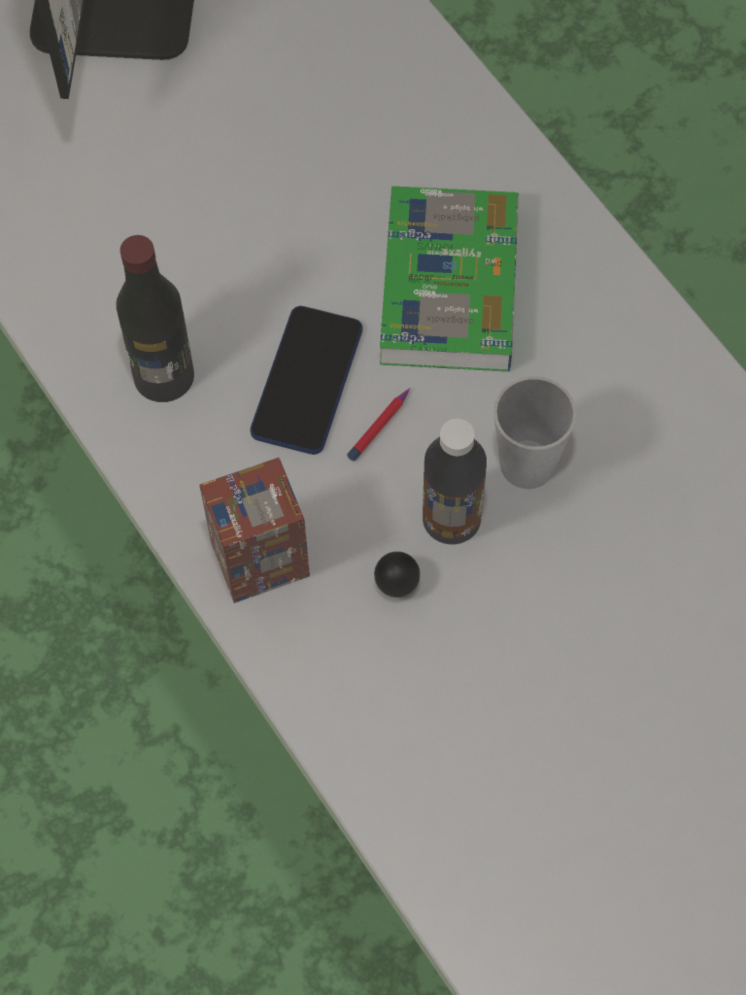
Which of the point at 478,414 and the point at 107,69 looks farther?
the point at 107,69

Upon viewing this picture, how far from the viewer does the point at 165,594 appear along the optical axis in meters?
2.578

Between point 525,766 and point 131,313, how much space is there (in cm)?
54.2

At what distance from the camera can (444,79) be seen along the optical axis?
2.117m

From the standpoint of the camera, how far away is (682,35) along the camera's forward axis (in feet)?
9.668

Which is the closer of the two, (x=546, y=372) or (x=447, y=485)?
(x=447, y=485)

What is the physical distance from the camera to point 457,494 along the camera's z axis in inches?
70.40

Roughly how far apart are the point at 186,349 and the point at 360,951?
2.774 ft

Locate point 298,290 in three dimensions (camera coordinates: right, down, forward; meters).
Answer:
(-0.074, -0.208, 2.009)

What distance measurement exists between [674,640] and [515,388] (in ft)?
0.902

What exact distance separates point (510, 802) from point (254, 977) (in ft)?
2.320

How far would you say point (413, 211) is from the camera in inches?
79.02

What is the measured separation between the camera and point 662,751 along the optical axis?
5.913 ft

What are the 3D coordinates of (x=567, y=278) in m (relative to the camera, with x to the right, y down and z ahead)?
(0.195, -0.220, 2.012)

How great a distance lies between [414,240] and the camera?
78.44 inches

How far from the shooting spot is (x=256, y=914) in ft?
7.879

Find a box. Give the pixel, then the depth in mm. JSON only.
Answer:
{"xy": [255, 530], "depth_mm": 1755}

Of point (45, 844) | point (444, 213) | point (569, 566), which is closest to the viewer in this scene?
point (569, 566)
